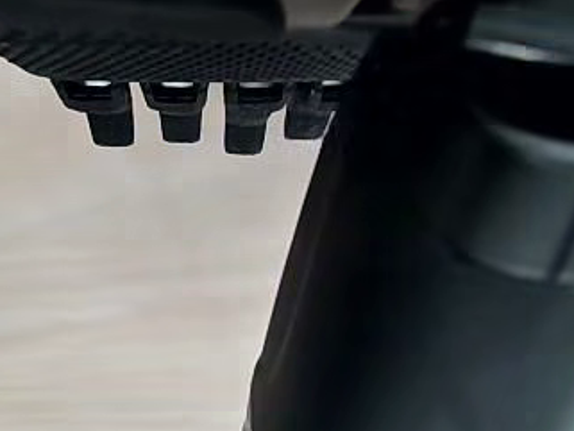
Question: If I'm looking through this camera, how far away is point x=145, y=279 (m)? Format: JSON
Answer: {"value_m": 0.343}

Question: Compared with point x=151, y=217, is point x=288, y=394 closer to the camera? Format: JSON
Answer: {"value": true}

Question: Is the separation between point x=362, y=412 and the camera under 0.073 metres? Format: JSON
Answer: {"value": true}

